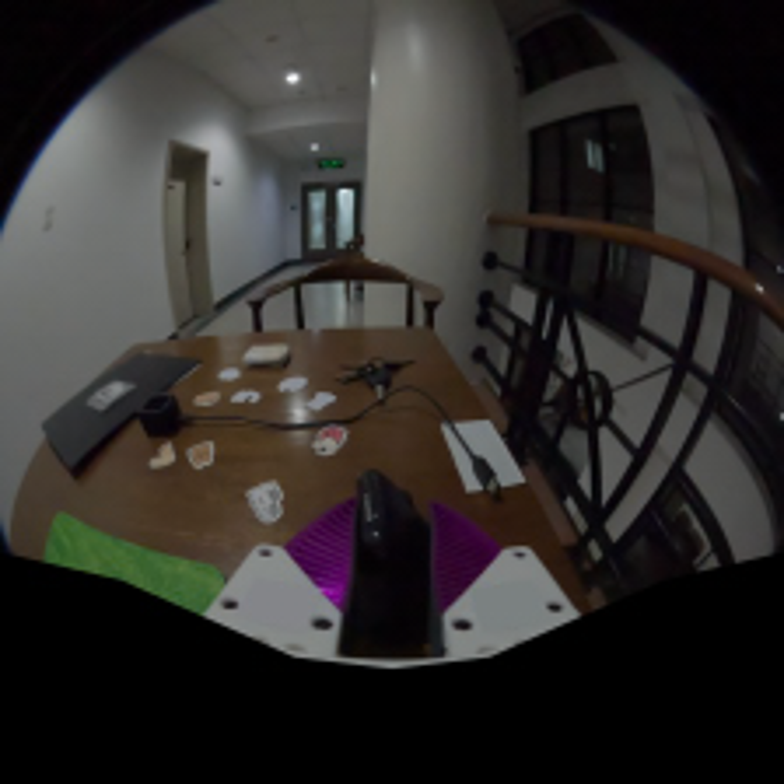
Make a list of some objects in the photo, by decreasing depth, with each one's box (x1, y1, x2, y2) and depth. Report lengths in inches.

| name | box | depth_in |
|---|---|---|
| wooden chair | [245, 245, 444, 332] | 43.7 |
| white box | [242, 343, 290, 368] | 17.2 |
| bunch of keys | [336, 357, 413, 399] | 16.5 |
| sticker | [304, 392, 336, 410] | 14.3 |
| white paper | [441, 420, 525, 494] | 12.4 |
| sticker | [312, 424, 346, 455] | 11.9 |
| black power adapter | [136, 396, 182, 438] | 10.6 |
| sticker | [186, 441, 214, 469] | 10.3 |
| sticker | [150, 441, 175, 469] | 9.9 |
| sticker | [245, 480, 284, 525] | 9.0 |

